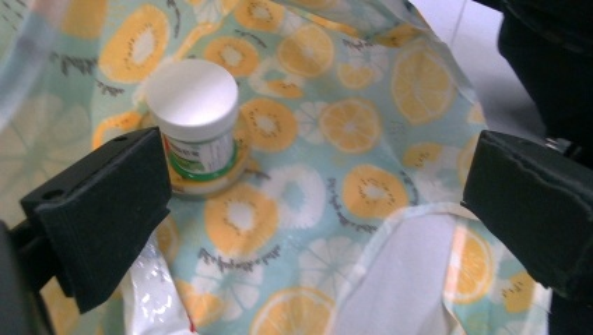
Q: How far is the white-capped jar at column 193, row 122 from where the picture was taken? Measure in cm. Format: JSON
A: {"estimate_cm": 13.0}
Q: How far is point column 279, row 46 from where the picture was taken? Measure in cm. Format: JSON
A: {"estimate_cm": 26.8}
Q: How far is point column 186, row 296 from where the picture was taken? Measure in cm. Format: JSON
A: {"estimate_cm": 16.4}
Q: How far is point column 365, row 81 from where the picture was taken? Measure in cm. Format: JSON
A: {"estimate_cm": 23.7}
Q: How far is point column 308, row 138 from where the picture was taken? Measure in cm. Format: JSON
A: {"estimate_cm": 22.9}
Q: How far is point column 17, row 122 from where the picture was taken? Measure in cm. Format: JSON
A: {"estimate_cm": 8.7}
